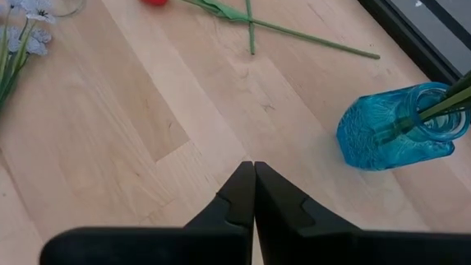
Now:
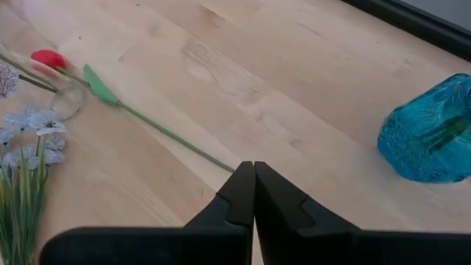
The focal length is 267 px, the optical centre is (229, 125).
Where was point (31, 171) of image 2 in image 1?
[10, 53]
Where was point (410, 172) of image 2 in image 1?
[354, 158]
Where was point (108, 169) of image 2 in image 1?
[88, 77]
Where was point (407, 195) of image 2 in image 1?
[345, 180]
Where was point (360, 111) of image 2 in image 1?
[333, 99]
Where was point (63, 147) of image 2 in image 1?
[48, 42]
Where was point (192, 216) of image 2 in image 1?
[155, 141]
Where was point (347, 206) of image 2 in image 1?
[293, 174]
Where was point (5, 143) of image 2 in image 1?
out of view
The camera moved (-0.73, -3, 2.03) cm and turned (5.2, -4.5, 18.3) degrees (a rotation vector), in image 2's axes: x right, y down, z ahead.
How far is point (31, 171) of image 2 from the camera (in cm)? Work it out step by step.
In image 1: (10, 53)
Lens distortion: small
Corrected for the turn = (10, 53) rotated by (-5.2, 4.5, -18.3) degrees = (38, 145)
Disparity in y = 145 - 171 = -26 px
Pixels from centre = 145 - 125 = 20 px
Depth = (focal length × move down - pixels from centre × move ahead) / disparity = (267 × (-3) - 20 × 2.03) / (-26) = (-801 - 40.6) / (-26) = -841.6 / (-26) = 32.4 cm
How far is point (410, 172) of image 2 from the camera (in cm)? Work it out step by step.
In image 1: (354, 158)
Lens distortion: small
Corrected for the turn = (354, 158) rotated by (-5.2, 4.5, -18.3) degrees = (390, 138)
Disparity in y = 138 - 172 = -34 px
Pixels from centre = 138 - 125 = 13 px
Depth = (focal length × move down - pixels from centre × move ahead) / disparity = (267 × (-3) - 13 × 2.03) / (-34) = (-801 - 26.39) / (-34) = -827.39 / (-34) = 24.3 cm
